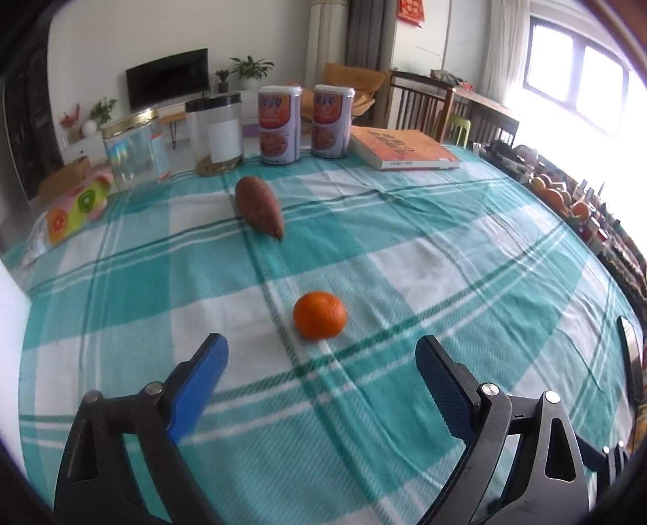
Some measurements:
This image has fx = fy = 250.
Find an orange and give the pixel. <320, 315>
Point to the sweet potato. <260, 206>
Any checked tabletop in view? yes
